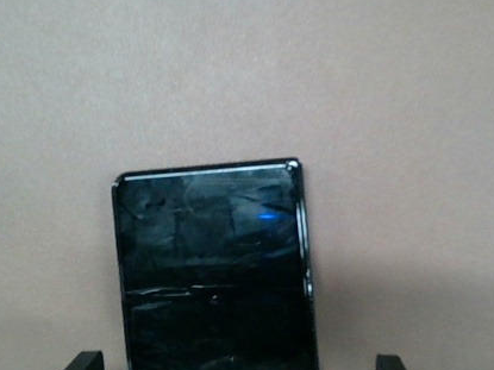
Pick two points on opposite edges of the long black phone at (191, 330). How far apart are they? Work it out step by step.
True span ≈ 7.0 cm
Opposite edges: (125, 336), (313, 319)
Span in pixels = sqrt((313 - 125)^2 + (336 - 319)^2) = 189 px
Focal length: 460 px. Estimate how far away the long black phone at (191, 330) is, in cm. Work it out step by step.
Depth = focal length * true span / span in pixels = 460 * 7.0 / 189 = 17.0 cm
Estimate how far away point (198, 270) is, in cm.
17.0
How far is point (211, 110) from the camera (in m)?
0.178
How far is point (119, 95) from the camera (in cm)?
17.8
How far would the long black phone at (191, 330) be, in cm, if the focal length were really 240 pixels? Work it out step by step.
Depth = focal length * true span / span in pixels = 240 * 7.0 / 189 = 8.9 cm
